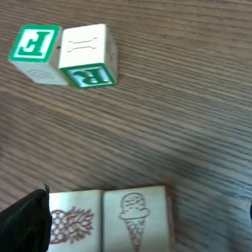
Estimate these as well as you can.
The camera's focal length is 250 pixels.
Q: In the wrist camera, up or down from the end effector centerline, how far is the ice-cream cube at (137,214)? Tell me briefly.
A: 0.8 inches down in the wrist view.
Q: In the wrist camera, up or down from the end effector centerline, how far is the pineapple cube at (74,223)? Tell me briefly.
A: 1.0 inches down in the wrist view.
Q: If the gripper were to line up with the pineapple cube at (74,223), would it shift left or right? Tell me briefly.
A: Left, that's it.
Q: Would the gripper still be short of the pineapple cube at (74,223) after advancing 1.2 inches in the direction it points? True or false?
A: false
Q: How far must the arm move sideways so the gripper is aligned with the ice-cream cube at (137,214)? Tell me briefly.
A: Estimate: 0.4 inches to the left.
